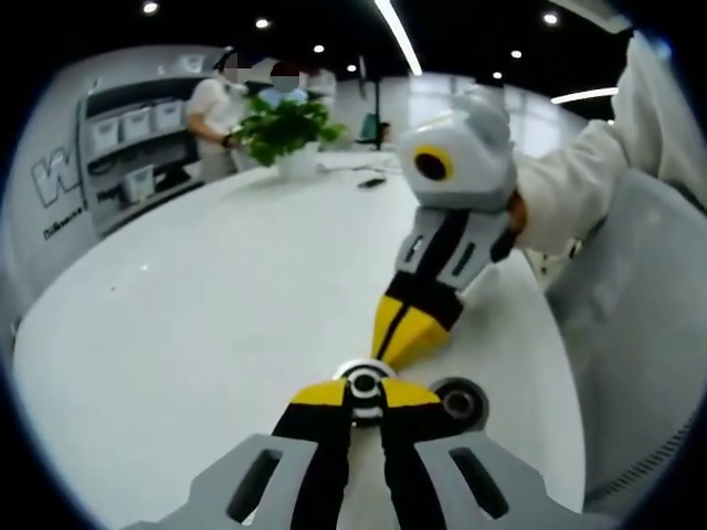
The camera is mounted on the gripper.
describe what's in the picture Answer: A wrist-view fisheye shot shows two grippers meeting over round metal-looking parts on a white table, with a leafy plant, shelves and people in the background.
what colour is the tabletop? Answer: White
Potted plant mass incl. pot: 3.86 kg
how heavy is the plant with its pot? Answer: The plant and its pot weigh 3.86 kg.
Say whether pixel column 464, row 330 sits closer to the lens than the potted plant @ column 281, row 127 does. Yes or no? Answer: Yes.
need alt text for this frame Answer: Fisheye view of two yellow-tipped grippers working on small round parts at a white table.
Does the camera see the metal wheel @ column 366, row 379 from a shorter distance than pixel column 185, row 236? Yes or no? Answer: Yes.
